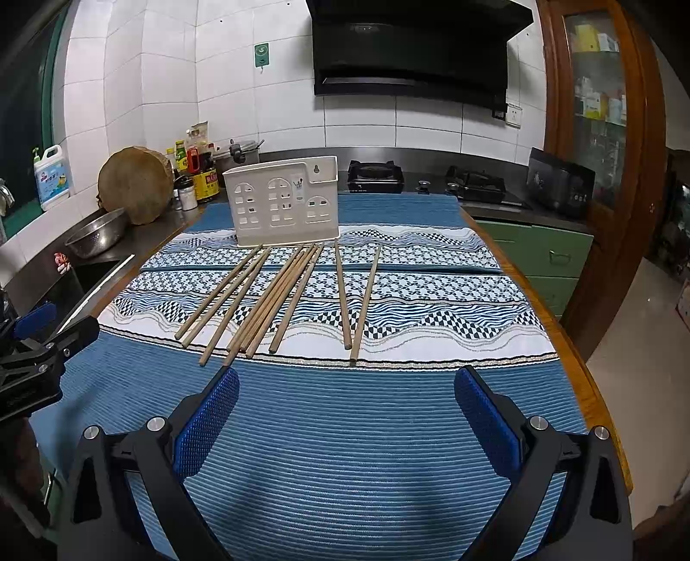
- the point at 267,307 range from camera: 12.4 inches
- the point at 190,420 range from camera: 2.7 inches
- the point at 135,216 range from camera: 28.9 inches
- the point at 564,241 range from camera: 29.5 inches
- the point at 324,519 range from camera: 5.2 inches
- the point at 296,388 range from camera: 9.0 inches
